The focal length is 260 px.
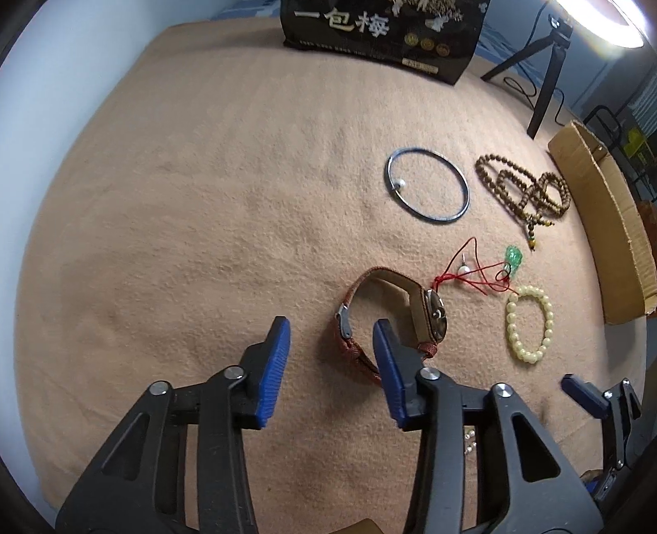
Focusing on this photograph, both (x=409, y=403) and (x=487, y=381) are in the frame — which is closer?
(x=409, y=403)

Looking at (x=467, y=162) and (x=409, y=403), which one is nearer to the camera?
(x=409, y=403)

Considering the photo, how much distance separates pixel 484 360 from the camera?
13.6 centimetres

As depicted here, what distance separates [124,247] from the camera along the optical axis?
0.445 ft

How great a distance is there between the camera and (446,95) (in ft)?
0.730

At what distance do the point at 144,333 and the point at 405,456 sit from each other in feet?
0.569

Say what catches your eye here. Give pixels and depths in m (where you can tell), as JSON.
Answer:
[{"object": "open cardboard box", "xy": [609, 230]}, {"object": "pale yellow bead bracelet", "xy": [531, 325]}, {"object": "green pendant", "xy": [512, 255], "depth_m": 0.159}, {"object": "tripod", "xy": [550, 79]}, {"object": "tan blanket", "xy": [183, 206], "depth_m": 0.149}, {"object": "red cord", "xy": [473, 276]}]

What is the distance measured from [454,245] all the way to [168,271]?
7.36 inches

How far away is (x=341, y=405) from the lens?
0.124 metres

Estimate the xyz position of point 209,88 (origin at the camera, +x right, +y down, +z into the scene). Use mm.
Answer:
(-120, -179, 190)

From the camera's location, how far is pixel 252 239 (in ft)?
0.481

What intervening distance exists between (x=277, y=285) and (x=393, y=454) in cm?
12.2

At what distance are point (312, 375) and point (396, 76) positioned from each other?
30.1 cm

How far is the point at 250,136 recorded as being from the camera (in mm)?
172

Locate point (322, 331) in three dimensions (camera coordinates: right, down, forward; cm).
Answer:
(-0.3, 3.5, 13.5)

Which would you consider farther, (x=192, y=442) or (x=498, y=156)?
(x=498, y=156)

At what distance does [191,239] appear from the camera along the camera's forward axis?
0.143 m

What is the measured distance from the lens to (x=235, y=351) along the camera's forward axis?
12.7cm
